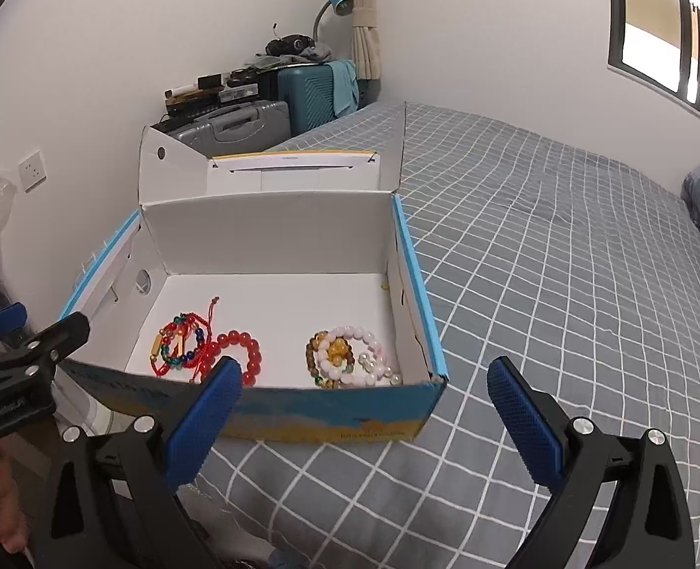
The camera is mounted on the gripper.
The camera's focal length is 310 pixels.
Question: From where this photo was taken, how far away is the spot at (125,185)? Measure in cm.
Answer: Approximately 77.1 cm

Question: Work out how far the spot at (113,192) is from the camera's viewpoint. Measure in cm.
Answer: Approximately 74.3 cm

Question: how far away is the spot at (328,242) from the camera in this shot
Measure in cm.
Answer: Approximately 37.4 cm

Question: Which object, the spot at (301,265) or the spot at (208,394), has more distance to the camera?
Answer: The spot at (301,265)

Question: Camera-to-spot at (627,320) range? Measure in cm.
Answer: Approximately 32.3 cm

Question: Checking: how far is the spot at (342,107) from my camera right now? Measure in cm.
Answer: Approximately 109.8 cm

